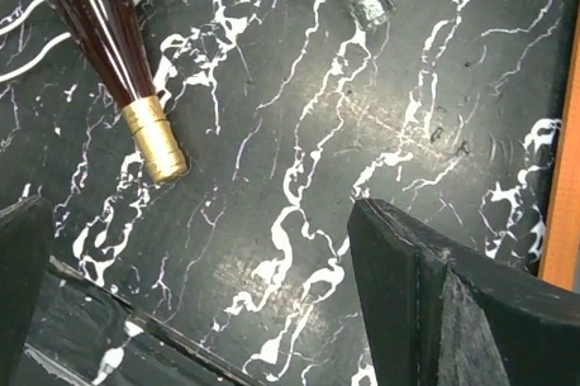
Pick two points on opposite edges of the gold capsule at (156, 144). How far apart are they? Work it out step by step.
Physical size ≈ 6.4 cm
Endpoints: (138, 101), (172, 180)
Size in pixels = √((172 − 138)² + (180 − 101)²) = 86 px
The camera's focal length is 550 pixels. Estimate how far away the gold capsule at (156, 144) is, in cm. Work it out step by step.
Distance = focal length × physical size ÷ size in pixels = 550 × 6.4 ÷ 86 = 40.9 cm
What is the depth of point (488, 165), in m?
0.400
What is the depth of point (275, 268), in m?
0.426
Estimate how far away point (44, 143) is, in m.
0.473
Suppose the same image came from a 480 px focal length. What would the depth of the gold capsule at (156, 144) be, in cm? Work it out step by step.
Distance = focal length × physical size ÷ size in pixels = 480 × 6.4 ÷ 86 = 35.7 cm
